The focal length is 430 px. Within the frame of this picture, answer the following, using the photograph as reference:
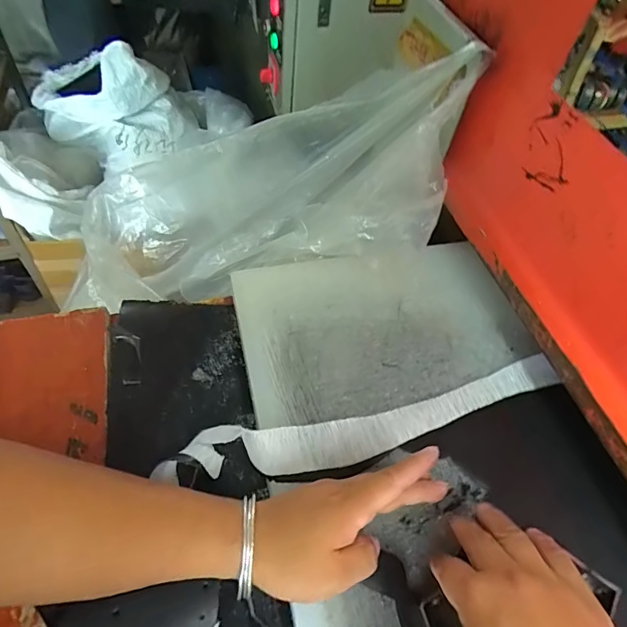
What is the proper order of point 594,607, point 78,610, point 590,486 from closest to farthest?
point 594,607 < point 78,610 < point 590,486

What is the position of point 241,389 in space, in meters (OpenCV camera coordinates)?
(-0.074, 0.078, 0.440)

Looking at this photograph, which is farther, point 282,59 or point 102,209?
point 282,59

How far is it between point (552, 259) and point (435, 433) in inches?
7.69

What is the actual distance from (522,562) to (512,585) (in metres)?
0.018

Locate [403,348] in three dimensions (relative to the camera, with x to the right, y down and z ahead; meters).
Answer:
(0.093, 0.036, 0.446)

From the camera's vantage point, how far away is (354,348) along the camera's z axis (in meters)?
0.440

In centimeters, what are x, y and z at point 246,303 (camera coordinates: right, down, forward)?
(-7.4, -1.1, 47.5)

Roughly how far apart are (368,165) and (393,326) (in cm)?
18.5

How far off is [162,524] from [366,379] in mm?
219

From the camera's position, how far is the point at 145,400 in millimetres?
407

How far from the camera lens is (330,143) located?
517 millimetres

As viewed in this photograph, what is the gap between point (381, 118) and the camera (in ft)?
1.536

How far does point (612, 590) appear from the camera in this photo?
11.99 inches

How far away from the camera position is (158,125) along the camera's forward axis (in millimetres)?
1090

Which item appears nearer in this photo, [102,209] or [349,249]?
[349,249]

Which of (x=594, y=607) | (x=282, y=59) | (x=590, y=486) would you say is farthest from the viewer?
(x=282, y=59)

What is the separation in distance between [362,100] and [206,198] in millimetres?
305

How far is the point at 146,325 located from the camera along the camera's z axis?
1.421ft

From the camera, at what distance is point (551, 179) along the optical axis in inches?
15.44

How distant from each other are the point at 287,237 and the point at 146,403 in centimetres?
23.0

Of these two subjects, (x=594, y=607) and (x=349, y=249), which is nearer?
(x=594, y=607)

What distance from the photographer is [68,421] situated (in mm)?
383
